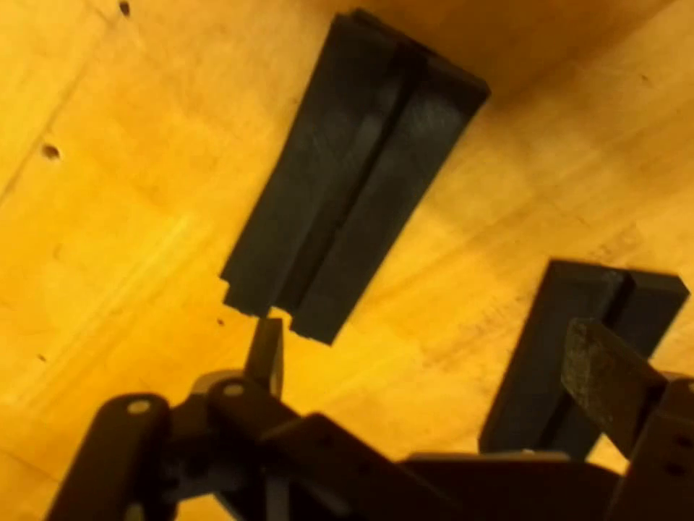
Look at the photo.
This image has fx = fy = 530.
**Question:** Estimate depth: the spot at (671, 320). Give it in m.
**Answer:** 0.273 m from the camera.

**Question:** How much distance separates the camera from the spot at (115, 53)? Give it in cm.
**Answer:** 23.6 cm or so.

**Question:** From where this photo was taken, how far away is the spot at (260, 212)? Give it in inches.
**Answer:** The spot at (260, 212) sits about 10.1 in away.

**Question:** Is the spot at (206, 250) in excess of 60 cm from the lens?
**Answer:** no

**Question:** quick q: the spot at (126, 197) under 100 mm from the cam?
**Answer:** no

